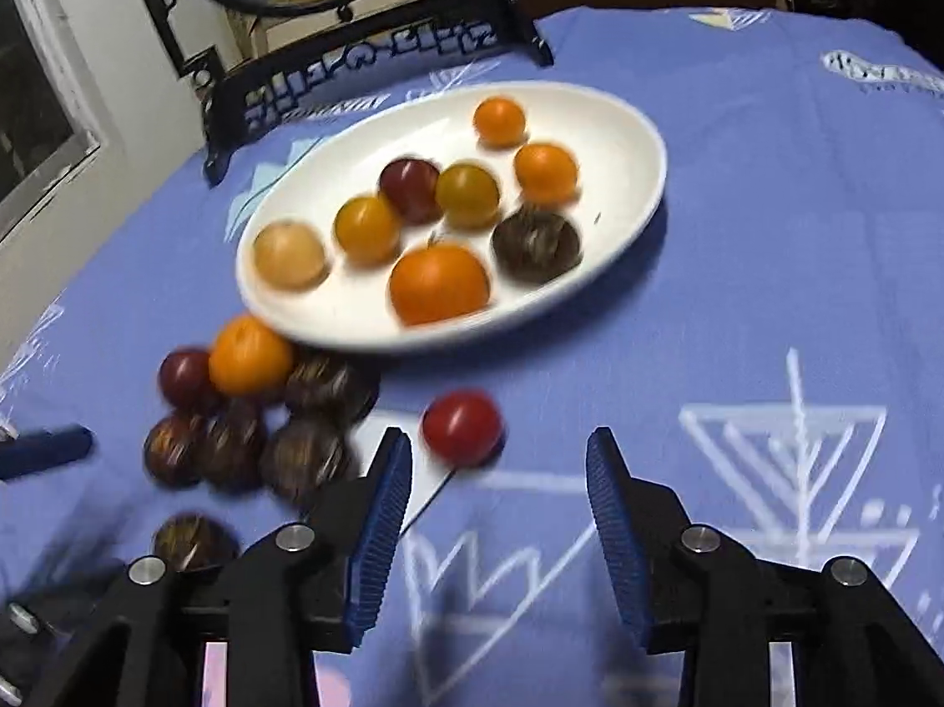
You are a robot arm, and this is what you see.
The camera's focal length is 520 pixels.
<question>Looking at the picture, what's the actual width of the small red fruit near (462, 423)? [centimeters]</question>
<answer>3.1 cm</answer>
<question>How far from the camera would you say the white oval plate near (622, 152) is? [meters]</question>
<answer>0.290 m</answer>
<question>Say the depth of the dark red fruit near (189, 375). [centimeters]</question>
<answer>22.2 cm</answer>
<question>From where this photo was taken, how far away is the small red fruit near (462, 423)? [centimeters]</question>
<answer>18.0 cm</answer>
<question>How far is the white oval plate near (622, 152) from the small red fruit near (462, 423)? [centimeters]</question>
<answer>19.3 cm</answer>
